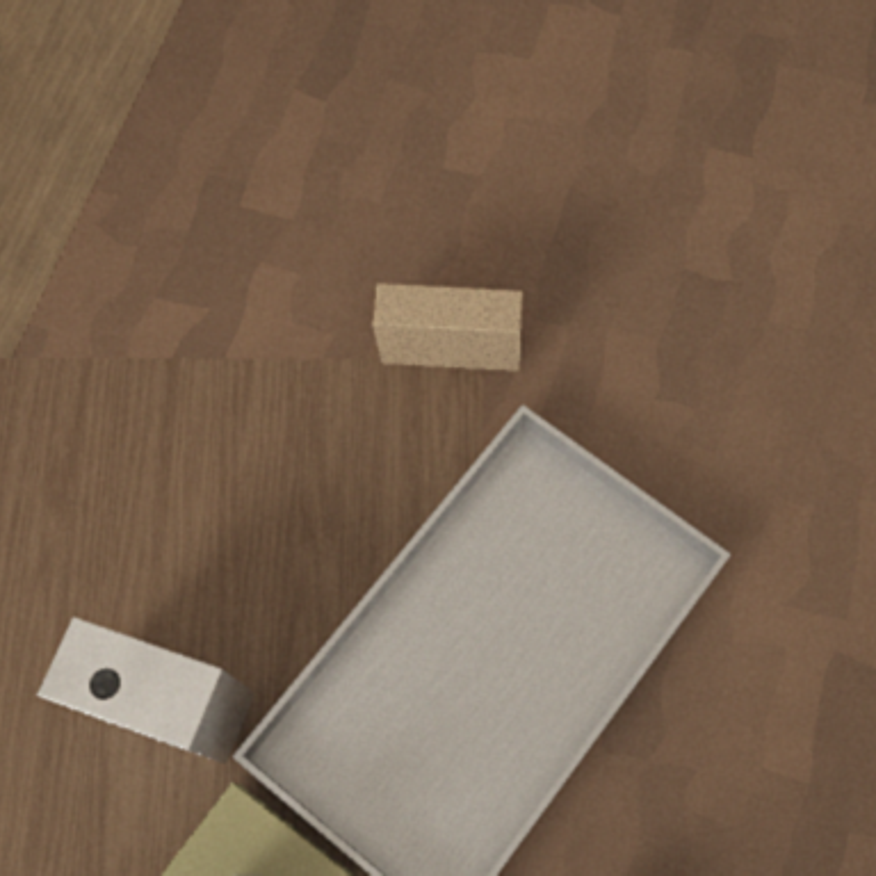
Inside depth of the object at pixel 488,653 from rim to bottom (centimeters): 1.6 centimetres
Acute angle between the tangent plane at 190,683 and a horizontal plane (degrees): 0 deg
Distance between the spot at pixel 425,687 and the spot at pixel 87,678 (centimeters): 14.6 centimetres
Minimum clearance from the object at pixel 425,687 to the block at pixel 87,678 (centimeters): 0.6 centimetres
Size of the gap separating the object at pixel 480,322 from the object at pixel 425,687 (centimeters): 2.5 centimetres
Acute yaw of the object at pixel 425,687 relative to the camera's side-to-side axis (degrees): 51 deg
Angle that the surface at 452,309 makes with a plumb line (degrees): 90 deg
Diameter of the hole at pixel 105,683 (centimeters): 1.3 centimetres
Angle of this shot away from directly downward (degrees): 20 deg
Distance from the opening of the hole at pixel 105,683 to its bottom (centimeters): 2.2 centimetres
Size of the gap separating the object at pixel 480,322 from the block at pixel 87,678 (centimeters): 17.0 centimetres
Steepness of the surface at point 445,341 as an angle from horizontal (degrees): 90 deg
